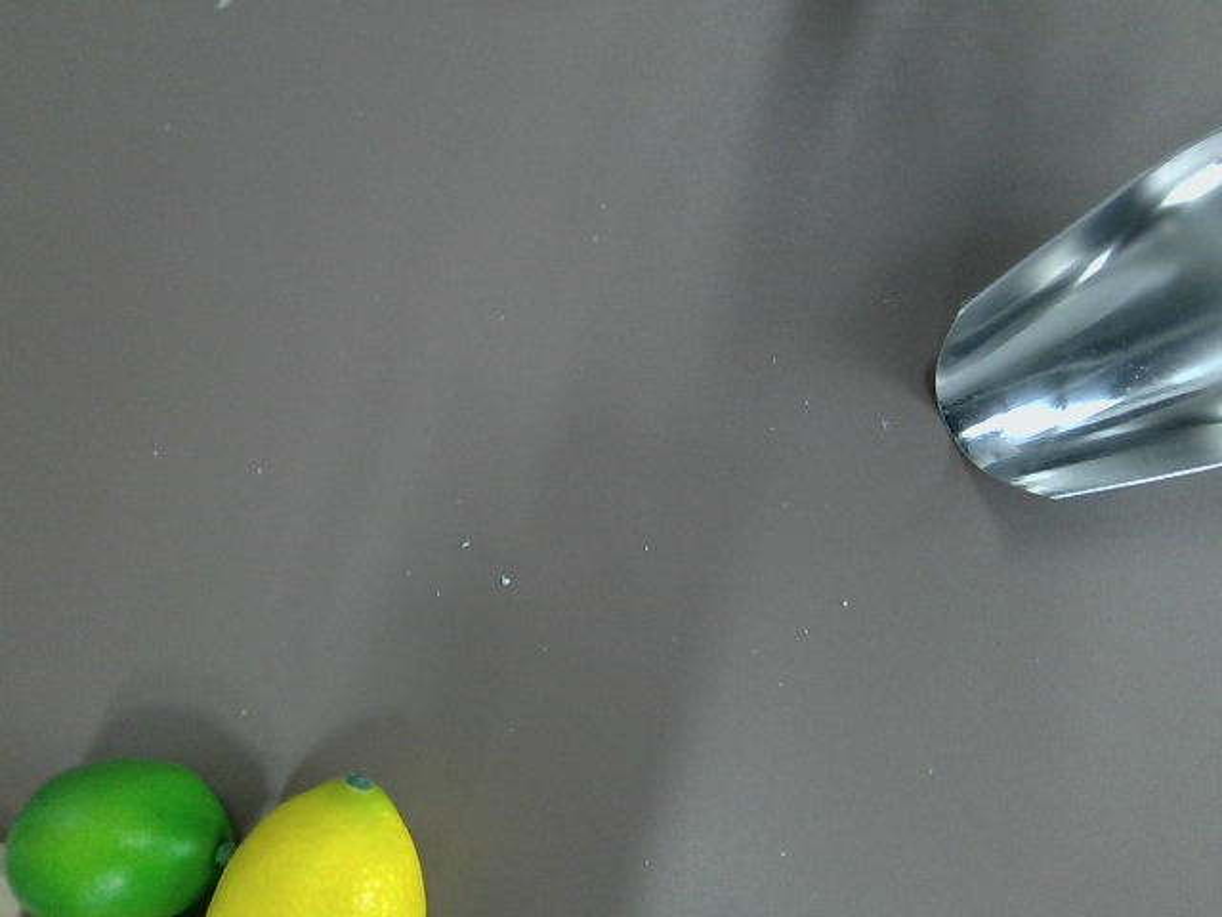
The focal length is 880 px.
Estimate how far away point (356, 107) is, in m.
0.333
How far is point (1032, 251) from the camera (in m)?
0.308
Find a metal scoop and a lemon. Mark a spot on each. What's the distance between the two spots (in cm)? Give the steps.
Metal scoop: pixel (1079, 371), depth ≈ 29.1 cm
Lemon: pixel (333, 851), depth ≈ 27.5 cm
Gap in the image plane ≈ 28.5 cm
Depth gap = 29.1 − 27.5 = 1.6 cm
Distance = √(gap in the image plane² + depth gap²) = √(28.5² + 1.6²) = 28.5 cm
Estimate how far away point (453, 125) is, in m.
0.329
